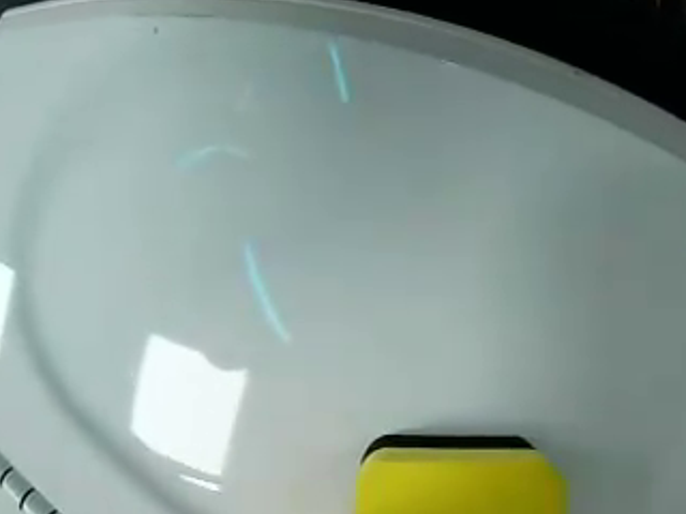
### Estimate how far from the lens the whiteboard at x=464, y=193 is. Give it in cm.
12.6 cm or so.

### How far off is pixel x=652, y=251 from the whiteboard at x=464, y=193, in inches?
Around 2.4 in.

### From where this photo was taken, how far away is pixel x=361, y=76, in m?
The depth is 0.139 m.

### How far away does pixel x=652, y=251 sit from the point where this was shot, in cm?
It's 11.4 cm away.

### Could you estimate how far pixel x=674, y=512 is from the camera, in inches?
Its depth is about 3.8 in.

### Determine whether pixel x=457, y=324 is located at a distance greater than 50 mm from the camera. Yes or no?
yes

